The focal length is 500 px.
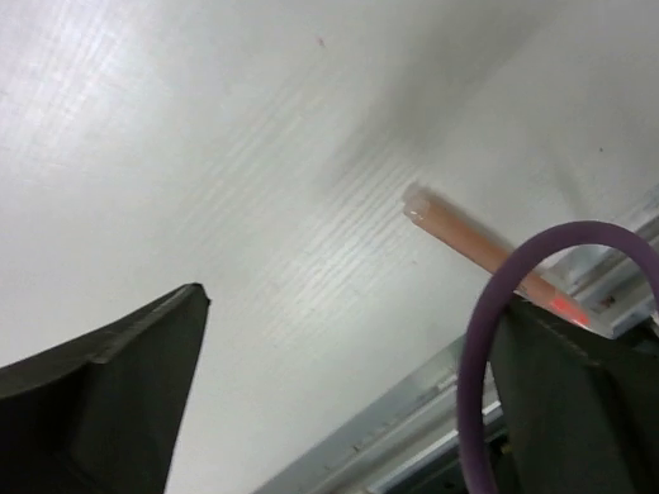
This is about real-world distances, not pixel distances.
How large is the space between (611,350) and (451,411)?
222 millimetres

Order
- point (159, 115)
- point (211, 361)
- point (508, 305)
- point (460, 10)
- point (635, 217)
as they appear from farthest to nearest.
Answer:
point (211, 361) > point (635, 217) > point (159, 115) > point (460, 10) > point (508, 305)

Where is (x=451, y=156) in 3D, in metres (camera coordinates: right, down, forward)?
(0.049, -0.037, 0.199)

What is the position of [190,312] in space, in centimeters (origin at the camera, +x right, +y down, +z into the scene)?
(-3.8, 1.8, 13.8)

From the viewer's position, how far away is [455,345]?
10.04 inches

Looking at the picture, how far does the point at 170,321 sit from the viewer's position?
0.407 ft

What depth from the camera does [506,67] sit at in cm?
17.9

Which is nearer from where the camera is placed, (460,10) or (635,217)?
(460,10)

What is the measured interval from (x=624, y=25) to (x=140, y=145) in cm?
18.8

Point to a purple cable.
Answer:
(512,272)

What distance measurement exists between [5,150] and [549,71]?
0.718ft

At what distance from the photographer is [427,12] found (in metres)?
0.17

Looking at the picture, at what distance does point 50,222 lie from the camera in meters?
0.22

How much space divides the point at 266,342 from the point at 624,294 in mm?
182

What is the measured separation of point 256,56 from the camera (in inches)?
7.15

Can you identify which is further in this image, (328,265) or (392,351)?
(392,351)

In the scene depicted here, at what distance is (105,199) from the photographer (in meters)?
0.22

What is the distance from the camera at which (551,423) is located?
0.319 ft
